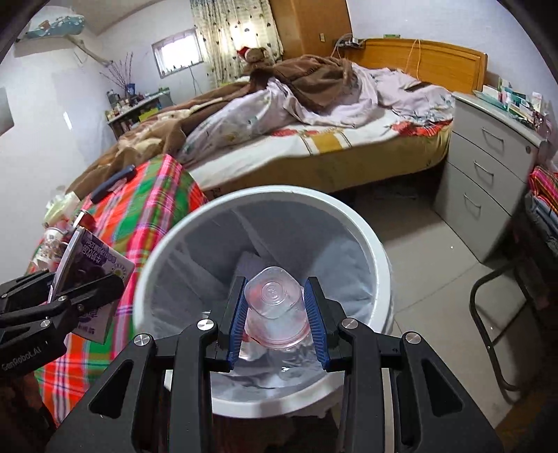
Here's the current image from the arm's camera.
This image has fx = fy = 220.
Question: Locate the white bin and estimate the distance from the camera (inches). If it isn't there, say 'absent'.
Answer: column 378, row 251, 6.5 inches

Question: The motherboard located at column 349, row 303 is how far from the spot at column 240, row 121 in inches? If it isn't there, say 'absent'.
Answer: absent

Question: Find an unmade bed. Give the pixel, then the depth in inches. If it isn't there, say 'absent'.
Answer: column 314, row 115, 29.2 inches

